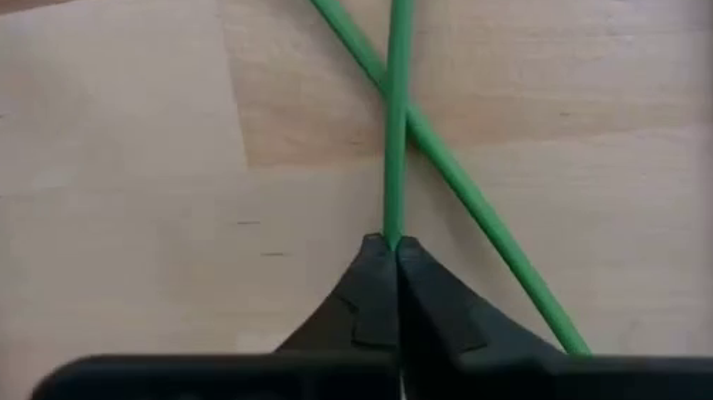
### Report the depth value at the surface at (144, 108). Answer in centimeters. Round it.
Approximately 10cm

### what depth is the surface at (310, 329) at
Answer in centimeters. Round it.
Approximately 6cm

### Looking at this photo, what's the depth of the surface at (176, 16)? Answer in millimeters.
Approximately 94mm

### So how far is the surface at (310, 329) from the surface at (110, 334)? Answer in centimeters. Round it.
Approximately 9cm

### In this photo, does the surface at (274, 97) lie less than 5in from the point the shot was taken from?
Yes

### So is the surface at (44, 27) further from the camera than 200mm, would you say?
No

